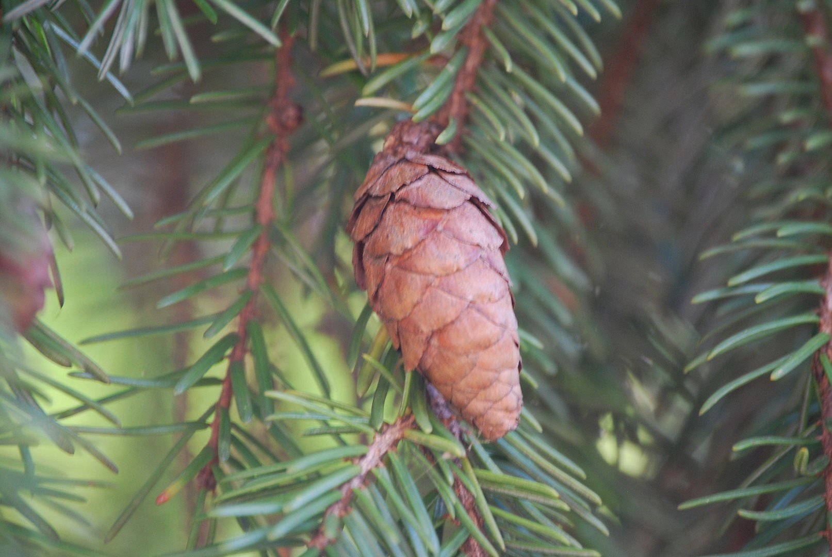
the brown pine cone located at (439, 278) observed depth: 0.12 metres
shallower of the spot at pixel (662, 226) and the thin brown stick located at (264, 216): the thin brown stick located at (264, 216)
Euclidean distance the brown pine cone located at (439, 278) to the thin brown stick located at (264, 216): 0.04 metres
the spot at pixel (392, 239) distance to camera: 0.13 metres
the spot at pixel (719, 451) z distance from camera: 0.18 metres
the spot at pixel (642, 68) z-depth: 0.21 metres
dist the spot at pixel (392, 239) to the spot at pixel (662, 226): 0.09 metres
